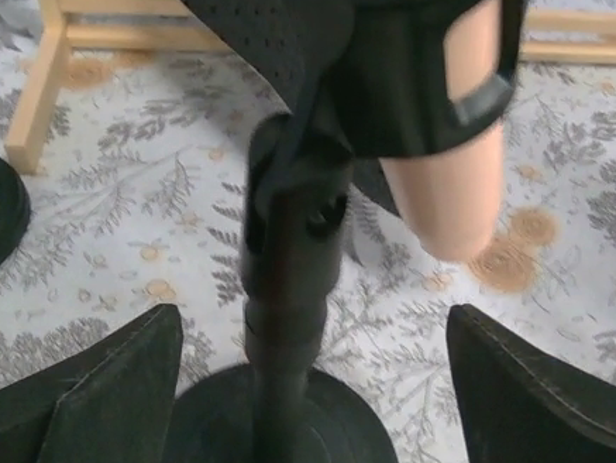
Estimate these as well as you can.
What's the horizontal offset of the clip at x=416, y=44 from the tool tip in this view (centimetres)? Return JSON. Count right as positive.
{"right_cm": 1.7}

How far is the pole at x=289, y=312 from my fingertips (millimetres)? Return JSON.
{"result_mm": 9}

